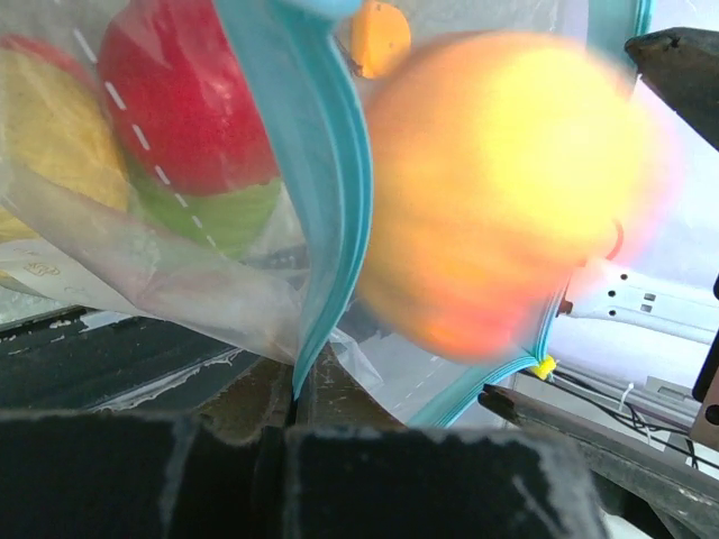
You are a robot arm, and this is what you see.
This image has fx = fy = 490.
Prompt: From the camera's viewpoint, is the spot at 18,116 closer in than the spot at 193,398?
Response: Yes

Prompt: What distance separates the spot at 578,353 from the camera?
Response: About 0.811 meters

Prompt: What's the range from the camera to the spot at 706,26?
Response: About 0.598 meters

